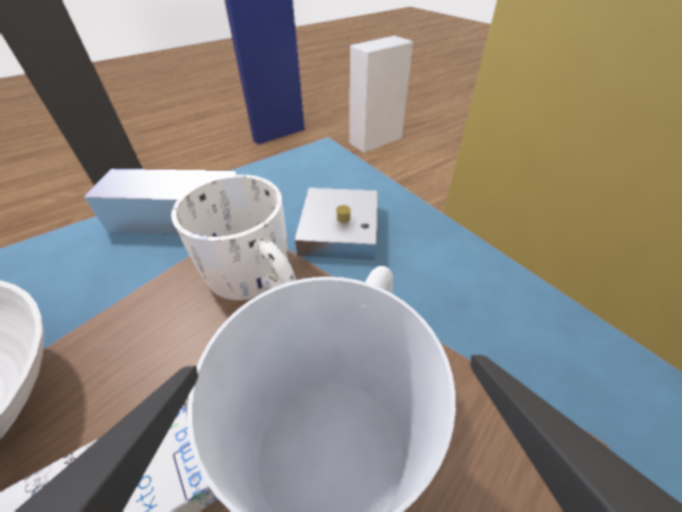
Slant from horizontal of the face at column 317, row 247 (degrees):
88 degrees
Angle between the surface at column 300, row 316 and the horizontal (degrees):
87 degrees
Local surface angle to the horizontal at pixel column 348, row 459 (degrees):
0 degrees
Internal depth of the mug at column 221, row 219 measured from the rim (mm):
61 mm
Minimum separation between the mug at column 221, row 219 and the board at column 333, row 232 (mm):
7 mm
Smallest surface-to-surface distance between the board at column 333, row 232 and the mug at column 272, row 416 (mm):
76 mm
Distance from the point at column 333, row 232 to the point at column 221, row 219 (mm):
95 mm
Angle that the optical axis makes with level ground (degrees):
45 degrees
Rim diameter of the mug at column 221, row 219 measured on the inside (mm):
71 mm
